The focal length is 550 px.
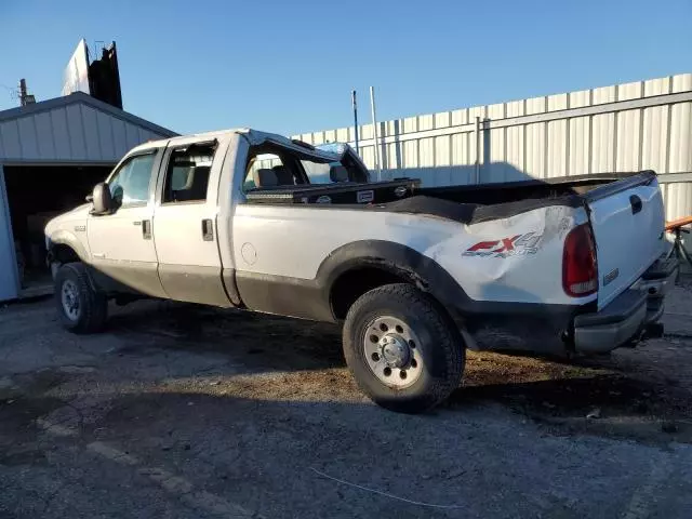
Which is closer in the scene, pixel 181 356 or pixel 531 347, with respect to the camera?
pixel 531 347

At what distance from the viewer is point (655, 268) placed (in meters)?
4.04

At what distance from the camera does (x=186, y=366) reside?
16.8ft

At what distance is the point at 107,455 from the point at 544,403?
2890 mm

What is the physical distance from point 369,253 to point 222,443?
153cm

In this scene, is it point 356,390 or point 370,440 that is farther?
point 356,390

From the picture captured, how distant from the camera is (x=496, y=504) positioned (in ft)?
8.83

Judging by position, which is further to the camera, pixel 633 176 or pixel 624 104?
pixel 624 104

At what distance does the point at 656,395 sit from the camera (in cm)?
388

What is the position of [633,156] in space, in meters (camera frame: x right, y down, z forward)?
(4.47, -1.61, 8.59)

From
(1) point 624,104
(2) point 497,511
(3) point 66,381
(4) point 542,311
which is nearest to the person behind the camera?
(2) point 497,511

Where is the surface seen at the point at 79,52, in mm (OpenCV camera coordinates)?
(-5689, -4420, 11781)

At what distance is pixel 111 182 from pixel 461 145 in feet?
21.9

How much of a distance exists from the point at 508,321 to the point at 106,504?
243 cm

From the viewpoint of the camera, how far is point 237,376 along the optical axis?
4.73 m

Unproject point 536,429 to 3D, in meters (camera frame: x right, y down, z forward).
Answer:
(1.19, 1.07, 3.45)

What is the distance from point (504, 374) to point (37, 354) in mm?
4729

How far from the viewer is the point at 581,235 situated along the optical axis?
9.89 feet

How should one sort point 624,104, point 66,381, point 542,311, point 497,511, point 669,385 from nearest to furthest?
point 497,511, point 542,311, point 669,385, point 66,381, point 624,104

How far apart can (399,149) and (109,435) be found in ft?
29.9

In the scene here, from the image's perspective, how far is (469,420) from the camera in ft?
11.9

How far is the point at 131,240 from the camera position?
217 inches

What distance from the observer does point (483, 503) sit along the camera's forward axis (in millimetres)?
2705
